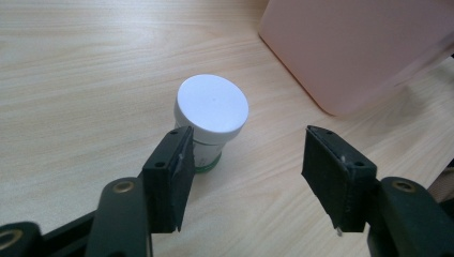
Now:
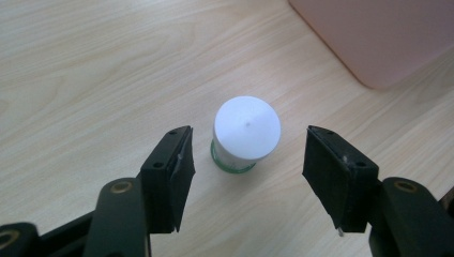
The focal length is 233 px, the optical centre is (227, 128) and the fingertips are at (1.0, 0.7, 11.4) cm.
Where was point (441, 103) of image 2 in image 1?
[388, 138]
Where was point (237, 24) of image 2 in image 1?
[210, 40]
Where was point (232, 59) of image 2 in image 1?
[203, 67]
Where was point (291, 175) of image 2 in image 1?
[254, 182]
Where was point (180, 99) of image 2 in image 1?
[141, 90]
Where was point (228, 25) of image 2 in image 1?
[202, 39]
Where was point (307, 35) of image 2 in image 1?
[274, 63]
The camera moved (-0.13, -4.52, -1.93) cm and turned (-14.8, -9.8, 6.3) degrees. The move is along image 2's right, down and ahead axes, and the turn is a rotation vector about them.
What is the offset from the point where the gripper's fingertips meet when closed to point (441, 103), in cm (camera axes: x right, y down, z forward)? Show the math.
Same point in image 1: (388, 138)
Lens distortion: small
Corrected for the turn = (388, 138) rotated by (14.8, 9.8, -6.3) degrees = (460, 50)
Parallax in y = 50 - 103 = -53 px
Pixels from centre = 50 - 128 = -78 px
Depth = (focal length * move down - pixels from centre * move ahead) / parallax = (233 * (-4.52) - (-78) * (-1.93)) / (-53) = (-1053.16 - 150.54) / (-53) = -1203.7 / (-53) = 22.7 cm
Right of the camera ≈ 21.1 cm
Down from the camera ≈ -2.5 cm
From the fingertips = (right, down, depth) - fingertips = (21.1, -2.5, 22.7) - (1.0, 0.7, 11.4) = (20.1, -3.2, 11.3) cm
If I closed now, would that point be between the fingertips? no
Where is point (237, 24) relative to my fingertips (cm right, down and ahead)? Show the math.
Same point in image 1: (210, 40)
Lens distortion: small
Corrected for the turn = (210, 40) rotated by (14.8, 9.8, -6.3) degrees = (236, -37)
Parallax in y = -37 - 24 = -61 px
Pixels from centre = -37 - 128 = -165 px
Depth = (focal length * move down - pixels from centre * move ahead) / parallax = (233 * (-4.52) - (-165) * (-1.93)) / (-61) = (-1053.16 - 318.45) / (-61) = -1371.61 / (-61) = 22.5 cm
Right of the camera ≈ 1.0 cm
Down from the camera ≈ -10.2 cm
From the fingertips = (right, down, depth) - fingertips = (1.0, -10.2, 22.5) - (1.0, 0.7, 11.4) = (0.0, -10.9, 11.1) cm
If I closed now, would that point be between the fingertips? no
